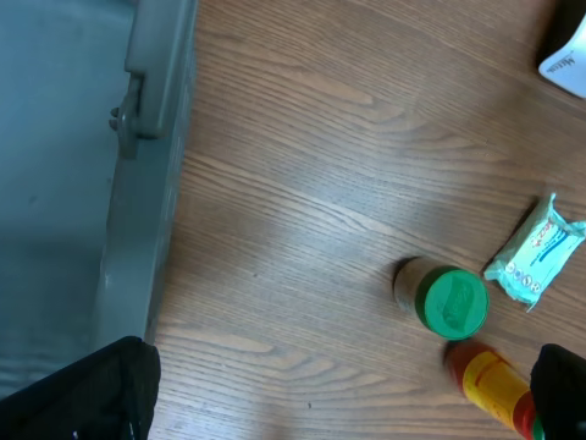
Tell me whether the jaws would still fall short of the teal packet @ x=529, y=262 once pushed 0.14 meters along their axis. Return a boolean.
true
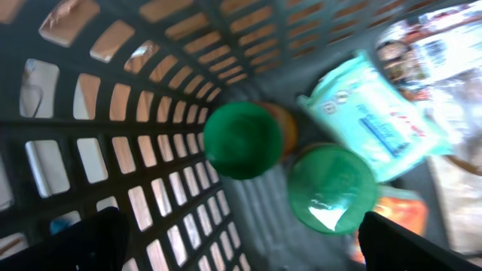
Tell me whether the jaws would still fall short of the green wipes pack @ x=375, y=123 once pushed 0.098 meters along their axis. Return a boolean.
true
